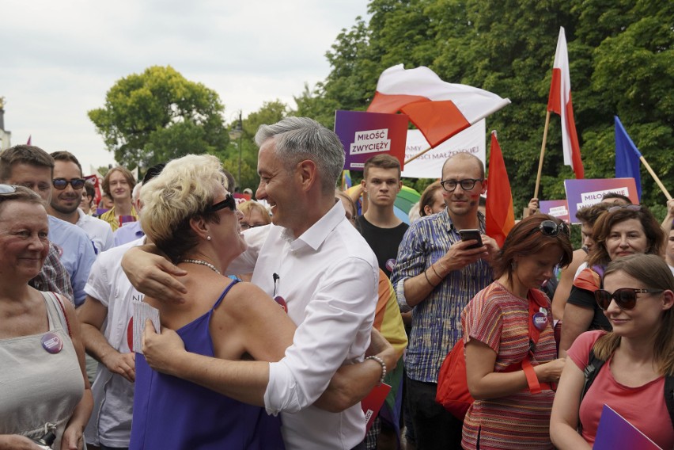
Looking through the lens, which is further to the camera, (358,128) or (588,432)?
(358,128)

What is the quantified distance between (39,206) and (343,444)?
1557 mm

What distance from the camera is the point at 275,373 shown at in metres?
2.20

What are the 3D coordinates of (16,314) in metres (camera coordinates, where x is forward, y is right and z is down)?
(2.80, -1.25, 0.35)

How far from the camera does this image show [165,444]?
2350 mm

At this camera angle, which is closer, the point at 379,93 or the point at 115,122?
the point at 379,93

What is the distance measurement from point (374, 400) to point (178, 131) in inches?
2536

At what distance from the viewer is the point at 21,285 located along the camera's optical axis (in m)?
2.88

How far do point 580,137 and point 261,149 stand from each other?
67.2 feet

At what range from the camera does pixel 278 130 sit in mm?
2664

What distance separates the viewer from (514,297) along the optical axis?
363 cm

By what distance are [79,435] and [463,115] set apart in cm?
559

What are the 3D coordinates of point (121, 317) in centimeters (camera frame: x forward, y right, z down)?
(356, -106, 46)

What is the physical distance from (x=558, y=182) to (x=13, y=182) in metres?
18.2

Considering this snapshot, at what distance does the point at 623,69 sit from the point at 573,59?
2107mm

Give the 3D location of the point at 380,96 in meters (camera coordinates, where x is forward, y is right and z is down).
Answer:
(8.26, 0.49, -1.47)

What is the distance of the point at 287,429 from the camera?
255 centimetres

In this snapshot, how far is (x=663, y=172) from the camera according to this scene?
18266 mm

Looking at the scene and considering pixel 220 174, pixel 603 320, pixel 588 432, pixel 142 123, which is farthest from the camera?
pixel 142 123

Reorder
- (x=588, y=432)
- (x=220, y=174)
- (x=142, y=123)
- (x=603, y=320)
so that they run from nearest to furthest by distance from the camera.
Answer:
(x=220, y=174) → (x=588, y=432) → (x=603, y=320) → (x=142, y=123)

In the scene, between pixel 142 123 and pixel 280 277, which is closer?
pixel 280 277

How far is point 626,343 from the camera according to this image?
3170mm

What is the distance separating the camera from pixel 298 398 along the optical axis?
7.30 feet
